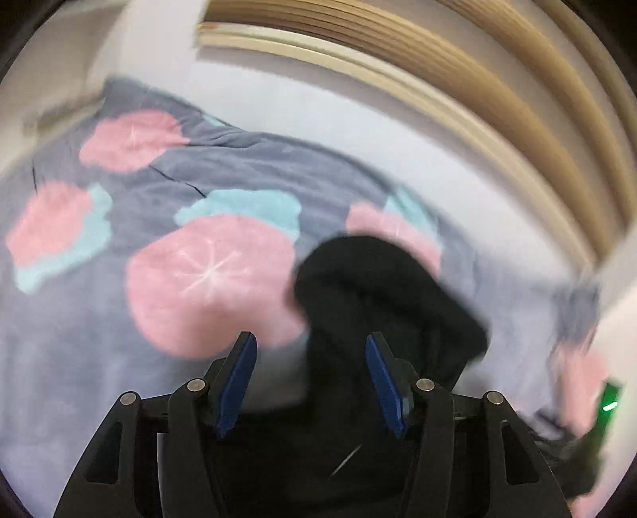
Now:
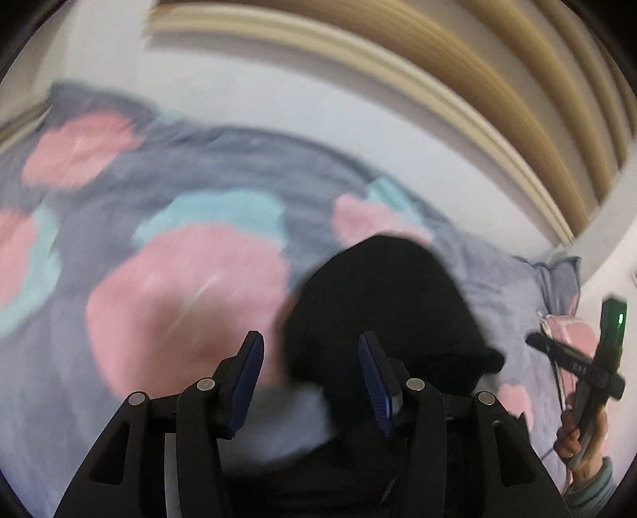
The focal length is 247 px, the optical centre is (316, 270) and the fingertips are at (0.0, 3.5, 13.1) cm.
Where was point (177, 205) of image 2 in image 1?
[212, 197]
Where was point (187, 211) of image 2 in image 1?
[220, 203]
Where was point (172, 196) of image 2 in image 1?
[209, 190]
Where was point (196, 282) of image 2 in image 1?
[219, 258]
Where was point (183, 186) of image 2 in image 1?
[219, 182]
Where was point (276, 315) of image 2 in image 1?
[283, 292]
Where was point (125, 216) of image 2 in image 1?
[168, 202]
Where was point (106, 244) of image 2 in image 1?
[150, 220]
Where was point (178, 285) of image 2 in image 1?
[204, 258]
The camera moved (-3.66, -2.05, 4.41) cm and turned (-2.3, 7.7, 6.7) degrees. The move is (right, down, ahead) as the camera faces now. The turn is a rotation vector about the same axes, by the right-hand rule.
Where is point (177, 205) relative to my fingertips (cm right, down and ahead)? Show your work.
Same point in image 1: (212, 197)
Lens distortion: too large to triangulate
Depth by eye ≈ 24.2 cm
Right of the camera ≈ -15.8 cm
Down from the camera ≈ -7.4 cm
From the fingertips = (right, down, depth) − fingertips = (-15.8, -7.4, 24.2) − (0.0, 3.5, 13.1) = (-15.8, -10.9, 11.1) cm
Between the fingers? no
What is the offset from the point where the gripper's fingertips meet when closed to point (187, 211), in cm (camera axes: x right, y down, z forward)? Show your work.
Same point in image 1: (220, 203)
Lens distortion: too large to triangulate
Depth by eye ≈ 24.2 cm
Right of the camera ≈ -14.3 cm
Down from the camera ≈ -6.5 cm
From the fingertips = (right, down, depth) − fingertips = (-14.3, -6.5, 24.2) − (0.0, 3.5, 13.1) = (-14.3, -10.0, 11.1) cm
Between the fingers? no
